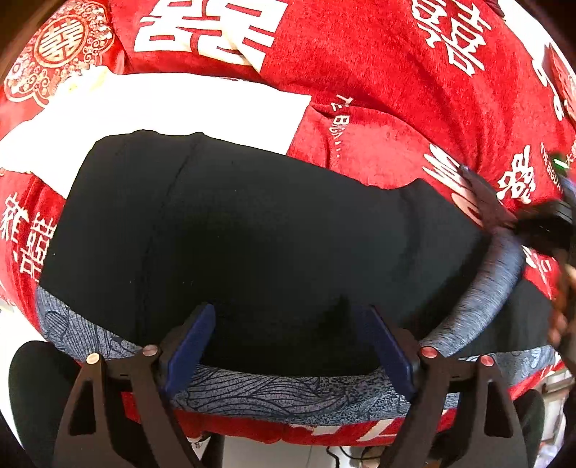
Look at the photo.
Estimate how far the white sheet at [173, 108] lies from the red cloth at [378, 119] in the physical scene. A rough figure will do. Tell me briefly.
Best guess: 37 cm.
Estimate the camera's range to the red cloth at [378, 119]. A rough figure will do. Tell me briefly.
37 cm.
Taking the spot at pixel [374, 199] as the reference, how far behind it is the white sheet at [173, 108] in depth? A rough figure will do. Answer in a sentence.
The gap is 5 cm.
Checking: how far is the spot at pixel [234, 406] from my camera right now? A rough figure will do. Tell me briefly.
Roughly 9 cm from the viewpoint.
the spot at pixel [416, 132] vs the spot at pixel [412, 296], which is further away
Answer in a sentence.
The spot at pixel [416, 132] is farther.
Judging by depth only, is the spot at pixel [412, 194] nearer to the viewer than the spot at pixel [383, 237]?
nope
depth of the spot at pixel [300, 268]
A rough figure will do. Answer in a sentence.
It's roughly 13 cm from the lens.
